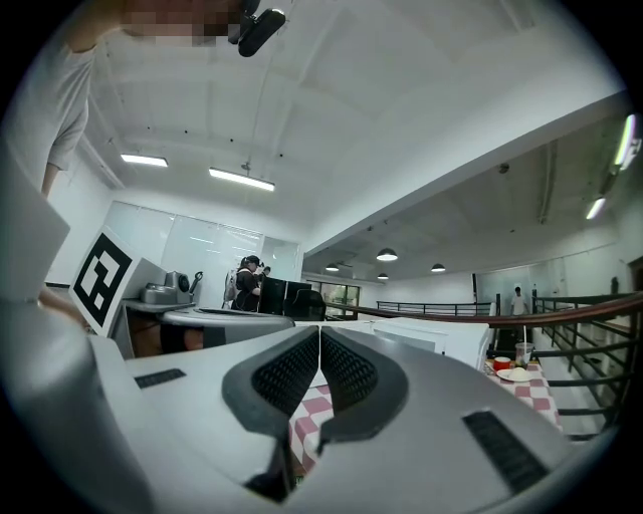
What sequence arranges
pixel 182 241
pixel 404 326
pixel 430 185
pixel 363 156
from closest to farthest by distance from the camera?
1. pixel 404 326
2. pixel 430 185
3. pixel 363 156
4. pixel 182 241

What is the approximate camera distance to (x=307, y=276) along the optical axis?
591.3cm

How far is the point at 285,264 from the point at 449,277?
584.0 centimetres

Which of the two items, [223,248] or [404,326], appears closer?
[404,326]

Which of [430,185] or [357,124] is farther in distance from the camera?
[357,124]

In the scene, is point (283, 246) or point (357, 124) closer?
point (357, 124)

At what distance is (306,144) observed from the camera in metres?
2.53

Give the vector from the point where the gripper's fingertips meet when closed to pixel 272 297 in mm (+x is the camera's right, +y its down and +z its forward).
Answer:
(-600, 455, 1643)

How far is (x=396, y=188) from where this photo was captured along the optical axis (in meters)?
1.56

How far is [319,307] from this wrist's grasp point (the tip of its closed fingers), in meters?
1.70

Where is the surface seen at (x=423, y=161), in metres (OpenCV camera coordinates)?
(1.033, -0.975, 1.242)

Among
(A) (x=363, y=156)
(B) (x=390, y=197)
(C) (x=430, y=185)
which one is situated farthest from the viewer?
(A) (x=363, y=156)

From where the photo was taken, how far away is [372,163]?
6.744ft

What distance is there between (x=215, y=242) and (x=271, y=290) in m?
2.43

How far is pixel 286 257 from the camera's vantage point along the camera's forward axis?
12.571 feet

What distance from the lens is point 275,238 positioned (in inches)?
146.03

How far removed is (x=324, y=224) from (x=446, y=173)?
99.01 inches

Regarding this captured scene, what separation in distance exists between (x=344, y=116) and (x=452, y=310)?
22.107ft

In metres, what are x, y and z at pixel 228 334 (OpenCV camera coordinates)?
(-0.066, 0.056, 0.089)

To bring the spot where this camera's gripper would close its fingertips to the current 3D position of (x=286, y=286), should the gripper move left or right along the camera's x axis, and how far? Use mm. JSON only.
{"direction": "left", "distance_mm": 468}

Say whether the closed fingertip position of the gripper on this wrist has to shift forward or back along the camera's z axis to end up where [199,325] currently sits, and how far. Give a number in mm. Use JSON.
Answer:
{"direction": "back", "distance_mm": 26}

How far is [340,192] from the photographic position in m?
2.87

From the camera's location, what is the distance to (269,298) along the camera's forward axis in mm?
1713

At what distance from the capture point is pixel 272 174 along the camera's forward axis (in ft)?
10.67

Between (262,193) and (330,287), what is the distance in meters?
4.33

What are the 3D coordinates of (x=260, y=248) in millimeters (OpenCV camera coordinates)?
(-1509, -177, 3521)

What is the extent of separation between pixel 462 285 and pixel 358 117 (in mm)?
6051
